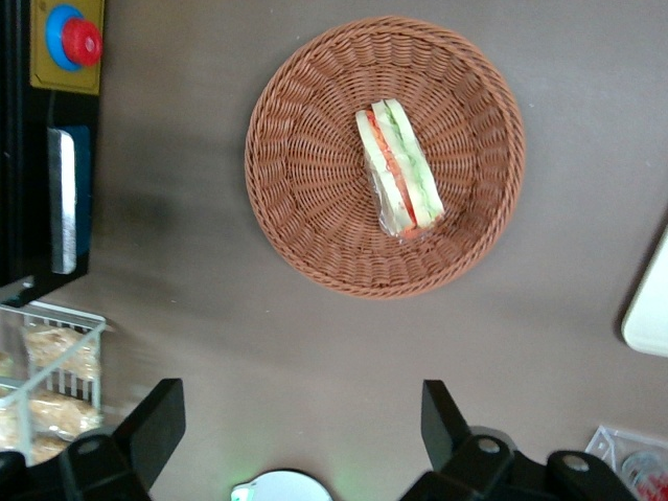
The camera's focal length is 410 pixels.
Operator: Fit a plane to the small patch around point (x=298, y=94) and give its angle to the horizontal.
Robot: 58°
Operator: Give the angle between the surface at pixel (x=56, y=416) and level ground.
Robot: 3°
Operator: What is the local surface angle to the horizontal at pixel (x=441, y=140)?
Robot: 10°
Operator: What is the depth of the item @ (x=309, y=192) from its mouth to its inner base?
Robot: 45 mm
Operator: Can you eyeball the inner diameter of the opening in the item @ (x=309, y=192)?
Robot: 275 mm
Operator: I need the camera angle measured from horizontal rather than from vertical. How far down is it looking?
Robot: 70°
